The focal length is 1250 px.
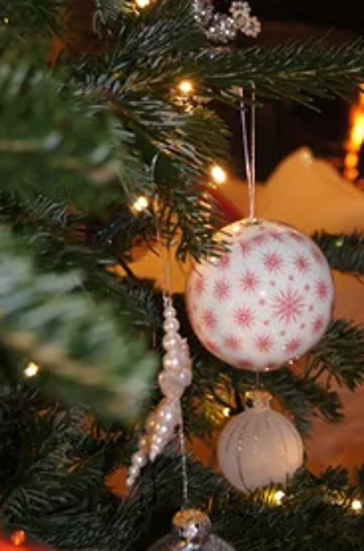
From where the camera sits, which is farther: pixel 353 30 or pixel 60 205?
pixel 353 30

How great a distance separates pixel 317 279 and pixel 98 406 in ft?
1.50

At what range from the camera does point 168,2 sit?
0.62m

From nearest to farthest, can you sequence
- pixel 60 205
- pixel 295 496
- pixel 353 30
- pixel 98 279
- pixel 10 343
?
pixel 10 343
pixel 98 279
pixel 60 205
pixel 295 496
pixel 353 30

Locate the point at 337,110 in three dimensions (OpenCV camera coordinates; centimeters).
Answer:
(40, -42, 319)

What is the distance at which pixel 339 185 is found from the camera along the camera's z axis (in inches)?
93.7

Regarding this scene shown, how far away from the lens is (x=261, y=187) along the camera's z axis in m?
2.64

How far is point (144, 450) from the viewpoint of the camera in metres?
0.63

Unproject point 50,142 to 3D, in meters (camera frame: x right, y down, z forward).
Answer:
(-0.03, -0.03, 0.29)

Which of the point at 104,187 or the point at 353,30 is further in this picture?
the point at 353,30

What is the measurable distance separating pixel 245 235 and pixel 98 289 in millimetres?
269

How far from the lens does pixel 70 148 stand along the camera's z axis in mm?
295

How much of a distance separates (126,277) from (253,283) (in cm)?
10

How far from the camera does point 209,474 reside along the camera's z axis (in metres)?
0.72

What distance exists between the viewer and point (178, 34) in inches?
22.1

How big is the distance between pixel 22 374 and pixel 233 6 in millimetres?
384

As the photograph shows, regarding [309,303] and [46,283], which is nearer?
[46,283]

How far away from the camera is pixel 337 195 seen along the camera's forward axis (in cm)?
234

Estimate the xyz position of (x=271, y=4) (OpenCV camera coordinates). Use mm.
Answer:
(251, -761, 3476)

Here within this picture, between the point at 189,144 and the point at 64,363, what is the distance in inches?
10.9

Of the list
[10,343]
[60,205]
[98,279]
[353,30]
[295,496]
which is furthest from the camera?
[353,30]

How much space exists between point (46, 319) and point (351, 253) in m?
0.59

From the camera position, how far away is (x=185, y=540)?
580 mm
